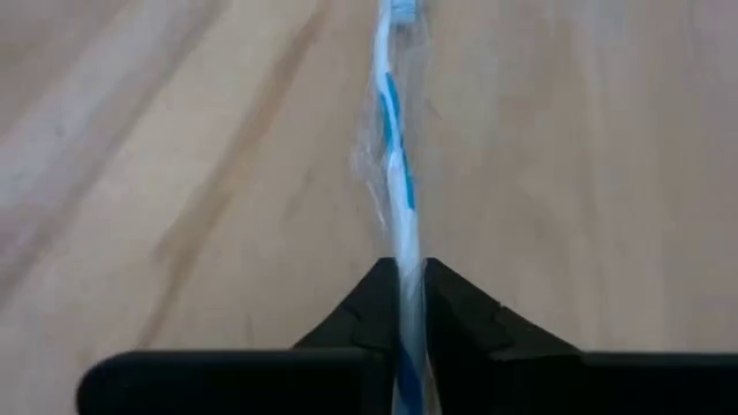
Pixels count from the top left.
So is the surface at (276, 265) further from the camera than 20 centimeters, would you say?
No.
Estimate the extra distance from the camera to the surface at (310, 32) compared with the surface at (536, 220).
Roughly 2.6 centimeters farther from the camera.
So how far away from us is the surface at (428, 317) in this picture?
The surface at (428, 317) sits about 9.1 centimeters away.
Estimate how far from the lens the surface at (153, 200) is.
Estimated at 11.0 centimeters.
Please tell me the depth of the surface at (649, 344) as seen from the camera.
It's roughly 9.8 centimeters from the lens.
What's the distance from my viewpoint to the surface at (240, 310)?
Around 9.6 centimeters.
